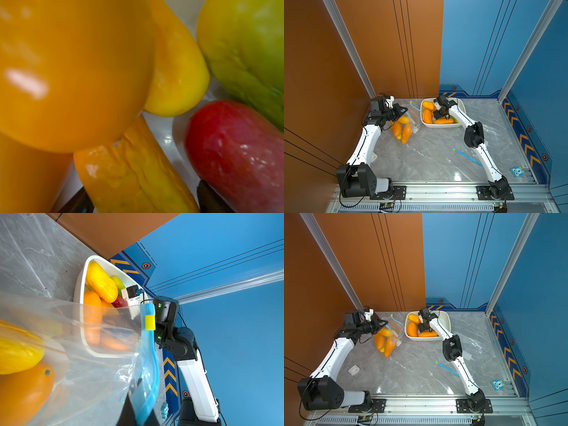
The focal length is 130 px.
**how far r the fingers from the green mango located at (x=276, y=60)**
100 millimetres

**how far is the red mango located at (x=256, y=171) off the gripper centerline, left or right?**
60 millimetres to the right

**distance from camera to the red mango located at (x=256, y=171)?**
71 millimetres

